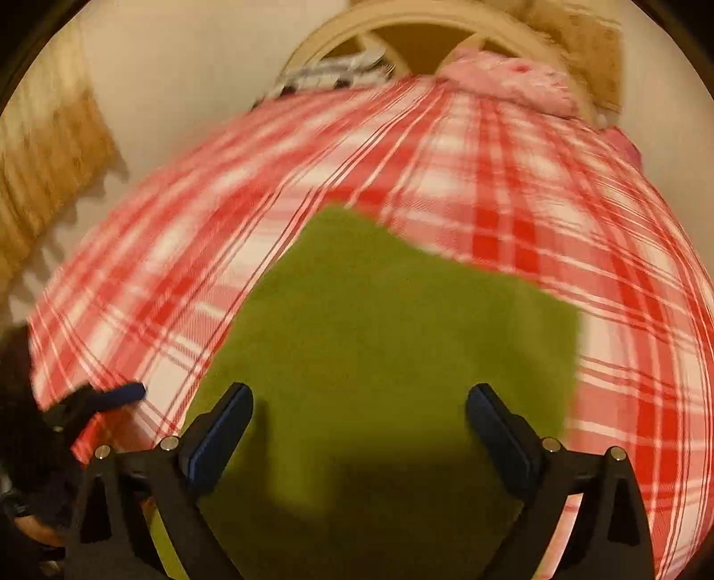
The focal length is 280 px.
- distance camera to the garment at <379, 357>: 164mm
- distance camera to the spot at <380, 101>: 662mm
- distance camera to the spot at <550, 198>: 277mm
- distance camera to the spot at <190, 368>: 201mm
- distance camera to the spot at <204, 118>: 1410mm
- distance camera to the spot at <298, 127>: 555mm
